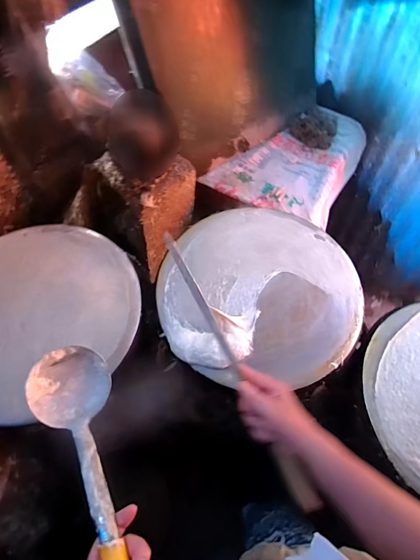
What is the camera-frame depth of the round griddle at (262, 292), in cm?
64.1
